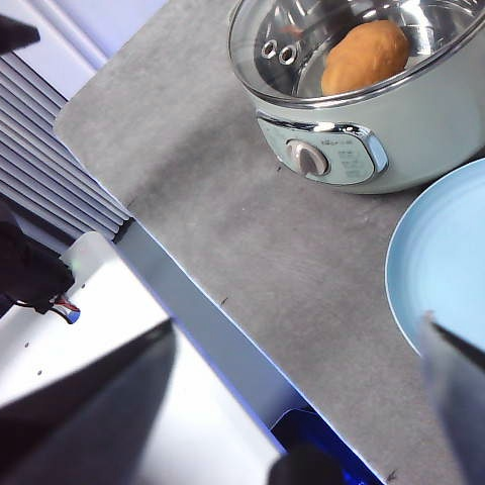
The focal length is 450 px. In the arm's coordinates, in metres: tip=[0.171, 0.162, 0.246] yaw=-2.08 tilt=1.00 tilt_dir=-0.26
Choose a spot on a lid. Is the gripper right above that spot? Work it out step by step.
Lid: at (281, 42)
Spot straight below the gripper: (416, 455)
Error right in the picture ≈ -0.069 m
Error up in the picture ≈ 0.355 m
Picture right, in the arm's axes = (cos(yaw), sin(yaw)) = (cos(-2.08), sin(-2.08)) = (-0.487, -0.873)
Picture up, in the arm's axes = (-sin(yaw), cos(yaw)) = (0.873, -0.487)
Move = error right * picture right + error up * picture up = -0.069 * (-0.487, -0.873) + 0.355 * (0.873, -0.487) = (0.344, -0.113) m
New position = tip + move = (0.171, 0.162) + (0.344, -0.113) = (0.515, 0.049) m
Distance to move = sqrt(0.344^2 + (-0.113)^2) = 0.362 m
Lined up (within 0.02 m)? 0.362 >= 0.02, so no
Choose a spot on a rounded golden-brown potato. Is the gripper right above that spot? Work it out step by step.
Rounded golden-brown potato: at (373, 53)
Spot straight below the gripper: (416, 455)
Error right in the picture ≈ 0.019 m (as if seen from straight overhead; perspective puts the point's pixel left of the landing spot)
Error up in the picture ≈ 0.289 m
Picture right, in the arm's axes = (cos(yaw), sin(yaw)) = (cos(-2.08), sin(-2.08)) = (-0.487, -0.873)
Picture up, in the arm's axes = (-sin(yaw), cos(yaw)) = (0.873, -0.487)
Move = error right * picture right + error up * picture up = 0.019 * (-0.487, -0.873) + 0.289 * (0.873, -0.487) = (0.243, -0.157) m
New position = tip + move = (0.171, 0.162) + (0.243, -0.157) = (0.414, 0.005) m
Distance to move = sqrt(0.243^2 + (-0.157)^2) = 0.289 m
Lined up (within 0.02 m)? 0.289 >= 0.02, so no
